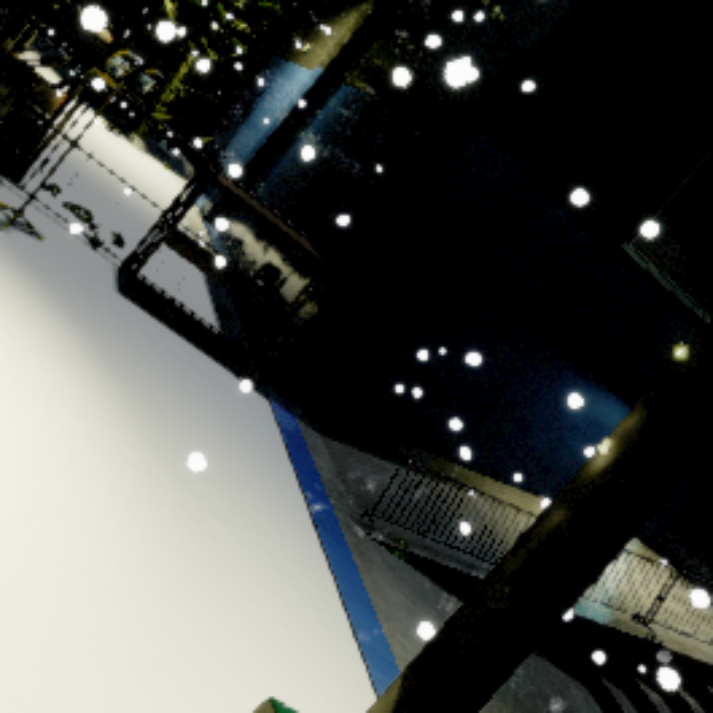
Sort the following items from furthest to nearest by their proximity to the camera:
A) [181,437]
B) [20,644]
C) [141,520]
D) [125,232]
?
[125,232] → [181,437] → [141,520] → [20,644]

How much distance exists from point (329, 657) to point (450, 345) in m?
7.32

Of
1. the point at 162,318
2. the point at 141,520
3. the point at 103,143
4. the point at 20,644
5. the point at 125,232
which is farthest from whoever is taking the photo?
the point at 103,143

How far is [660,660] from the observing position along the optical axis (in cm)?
1323

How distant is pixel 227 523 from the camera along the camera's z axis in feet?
28.1

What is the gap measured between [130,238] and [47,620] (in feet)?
33.7

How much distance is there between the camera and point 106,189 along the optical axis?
16.6 metres

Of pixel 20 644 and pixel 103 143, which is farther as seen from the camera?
pixel 103 143

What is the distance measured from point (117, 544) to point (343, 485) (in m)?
5.65

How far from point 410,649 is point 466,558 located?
2.97m

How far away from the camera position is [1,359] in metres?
7.63

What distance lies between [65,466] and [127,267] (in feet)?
20.6

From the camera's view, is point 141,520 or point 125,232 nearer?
point 141,520

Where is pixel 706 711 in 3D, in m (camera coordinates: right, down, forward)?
(4.53, 4.53, 13.38)

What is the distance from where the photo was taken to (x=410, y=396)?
14.8 meters

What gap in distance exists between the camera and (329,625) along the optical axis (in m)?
8.53

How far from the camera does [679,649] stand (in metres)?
13.3

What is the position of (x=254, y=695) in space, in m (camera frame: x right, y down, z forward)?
(-0.78, 2.31, 6.64)

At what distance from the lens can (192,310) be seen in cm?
1340

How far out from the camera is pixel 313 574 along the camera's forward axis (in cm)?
916

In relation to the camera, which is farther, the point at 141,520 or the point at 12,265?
the point at 12,265

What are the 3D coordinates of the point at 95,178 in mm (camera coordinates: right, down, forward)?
(-5344, -3593, 16713)

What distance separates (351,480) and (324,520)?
199 centimetres
